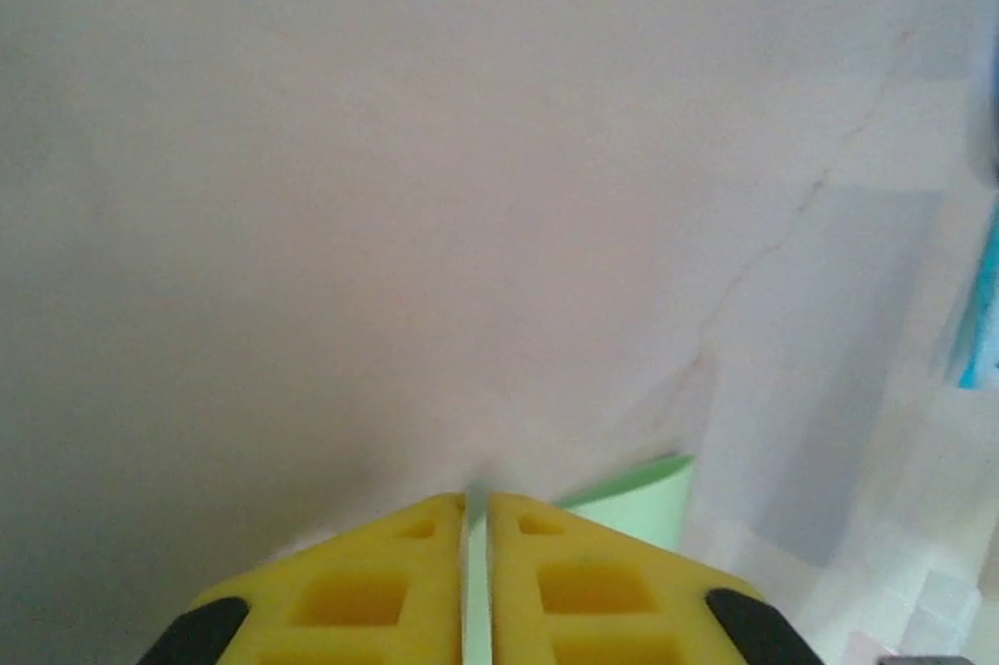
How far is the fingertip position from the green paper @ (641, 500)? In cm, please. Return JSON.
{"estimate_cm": 6.4}
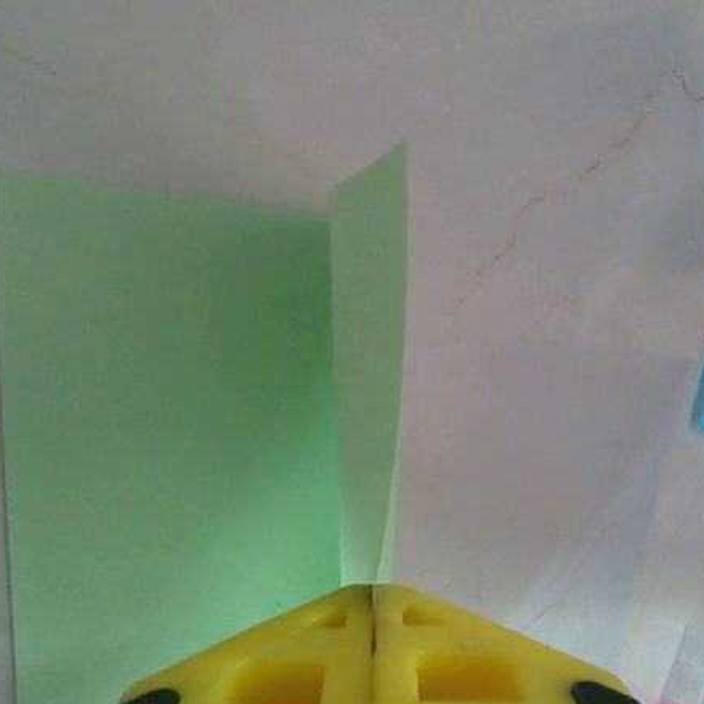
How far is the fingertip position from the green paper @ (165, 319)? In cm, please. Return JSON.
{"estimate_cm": 6.6}
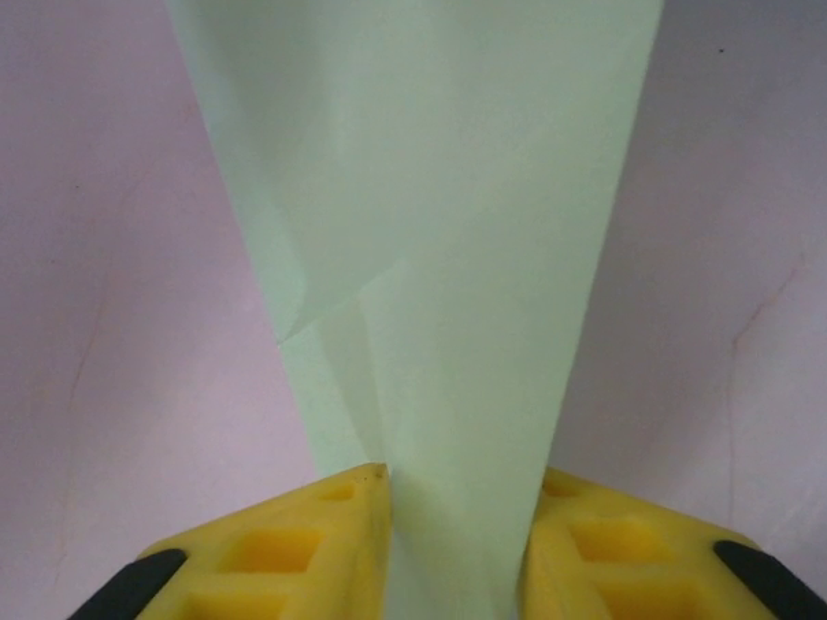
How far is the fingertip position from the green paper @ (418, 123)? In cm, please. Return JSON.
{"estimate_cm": 7.5}
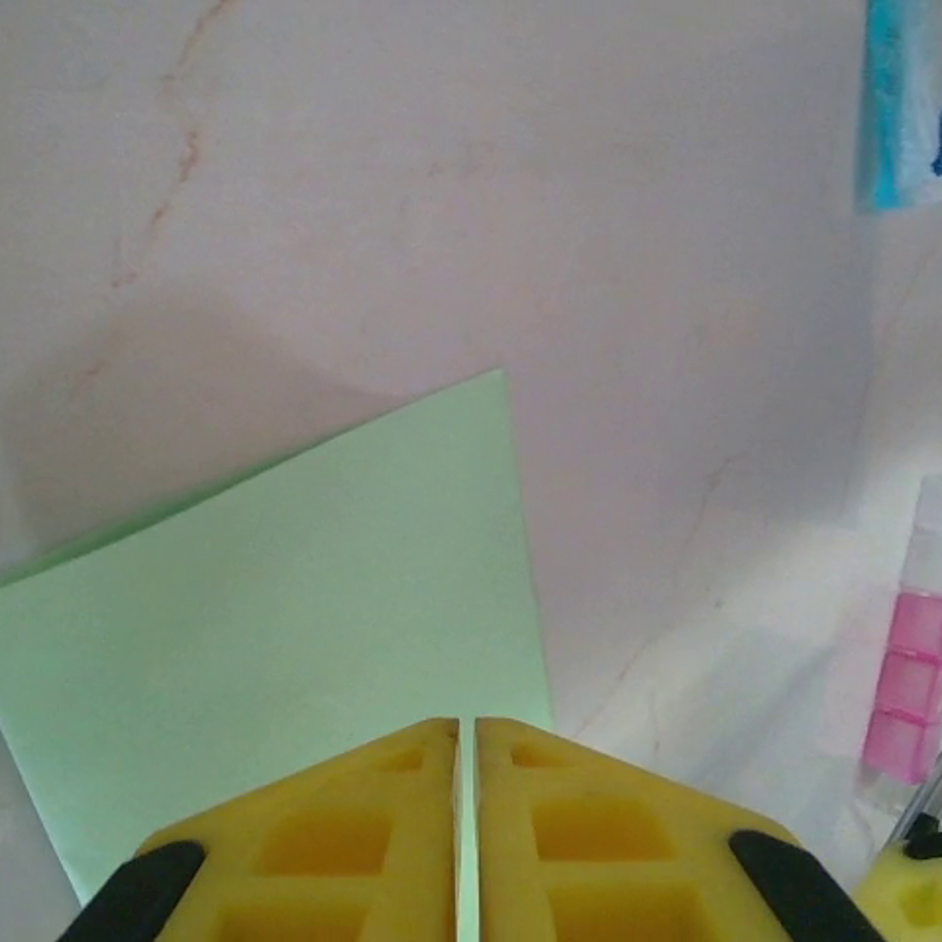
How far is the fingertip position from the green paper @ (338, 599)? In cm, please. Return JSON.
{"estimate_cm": 4.4}
